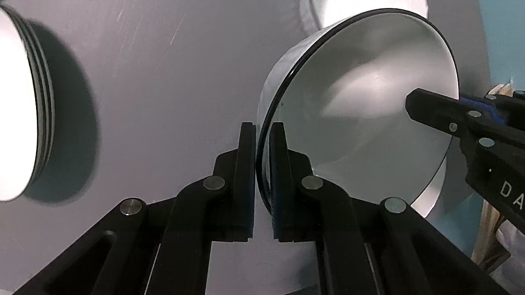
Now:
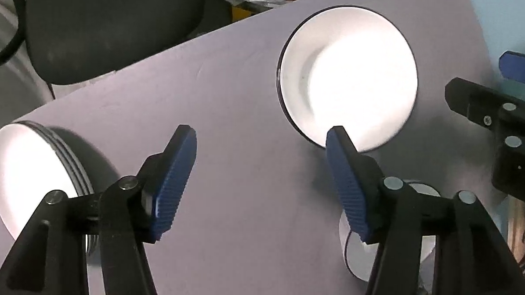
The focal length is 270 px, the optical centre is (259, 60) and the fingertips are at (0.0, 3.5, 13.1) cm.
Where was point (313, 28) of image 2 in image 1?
out of view
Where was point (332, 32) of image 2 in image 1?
out of view
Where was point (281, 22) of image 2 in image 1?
out of view
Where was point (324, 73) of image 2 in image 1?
[341, 1]
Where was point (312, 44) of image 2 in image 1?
out of view
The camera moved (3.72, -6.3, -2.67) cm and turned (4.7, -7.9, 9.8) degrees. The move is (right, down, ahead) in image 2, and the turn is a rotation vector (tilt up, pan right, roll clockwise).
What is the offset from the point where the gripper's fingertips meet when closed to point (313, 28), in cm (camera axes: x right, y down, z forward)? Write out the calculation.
In image 1: out of view, so can't triangulate
Depth ≈ 20.6 cm
Right of the camera = (x - centre x) * depth / focal length = (313 - 259) * 20.6 / 270 = 4.1 cm
Down from the camera = (y - centre y) * depth / focal length = (28 - 60) * 20.6 / 270 = -2.4 cm
From the fingertips = (right, down, depth) - fingertips = (4.1, -2.4, 20.6) - (0.0, 3.5, 13.1) = (4.1, -5.9, 7.5) cm
Between the fingers? no
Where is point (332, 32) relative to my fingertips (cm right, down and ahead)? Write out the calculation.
In image 1: out of view, so can't triangulate
Depth ≈ 22.1 cm
Right of the camera = (x - centre x) * depth / focal length = (332 - 259) * 22.1 / 270 = 6.0 cm
Down from the camera = (y - centre y) * depth / focal length = (32 - 60) * 22.1 / 270 = -2.3 cm
From the fingertips = (right, down, depth) - fingertips = (6.0, -2.3, 22.1) - (0.0, 3.5, 13.1) = (6.0, -5.8, 9.0) cm
Between the fingers? no
